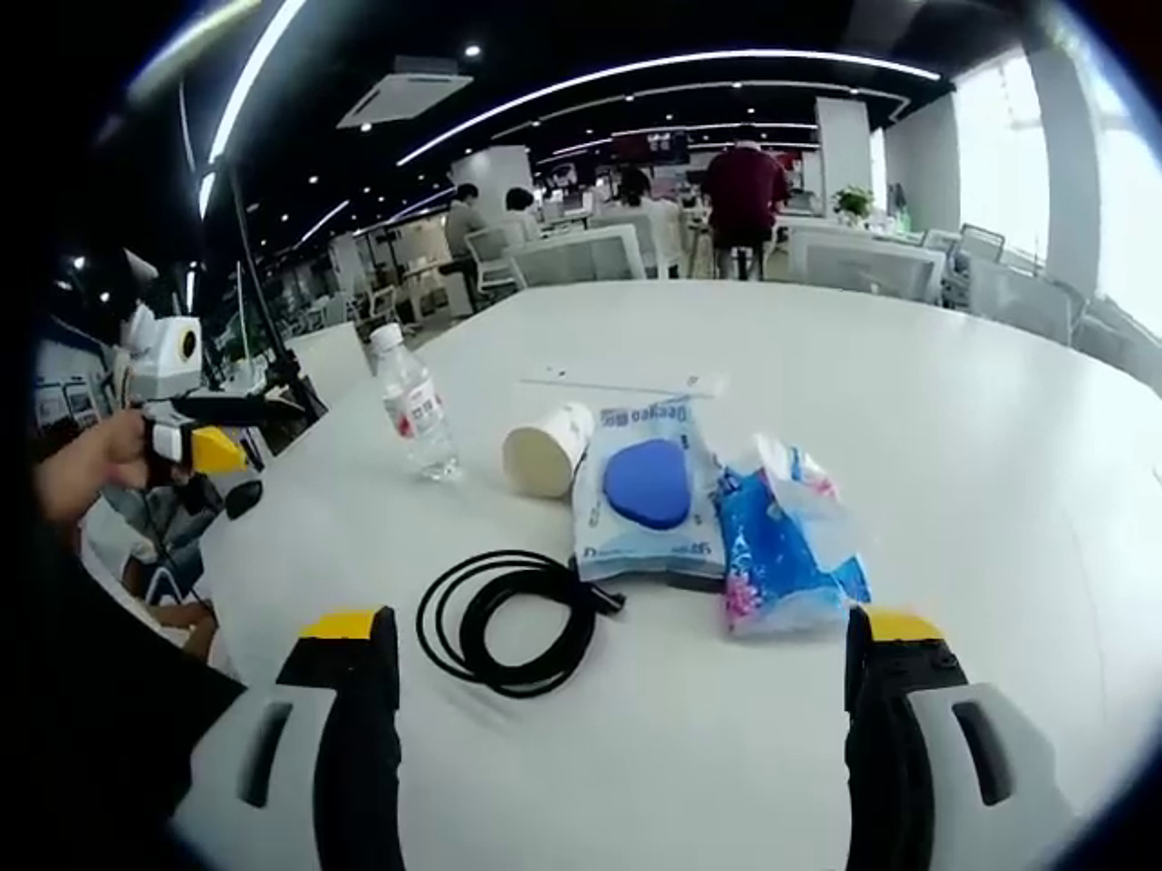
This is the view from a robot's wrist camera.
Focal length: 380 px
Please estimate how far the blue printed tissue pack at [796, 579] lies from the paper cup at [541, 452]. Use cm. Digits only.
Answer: 23.3
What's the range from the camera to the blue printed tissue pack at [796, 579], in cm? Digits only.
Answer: 19.8
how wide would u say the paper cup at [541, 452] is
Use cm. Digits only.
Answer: 6.7
